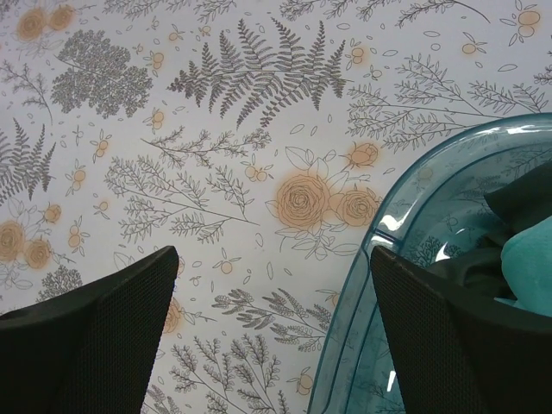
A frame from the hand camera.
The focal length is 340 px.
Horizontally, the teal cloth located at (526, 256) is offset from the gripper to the right.
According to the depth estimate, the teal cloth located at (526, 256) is 0.140 m from the camera.
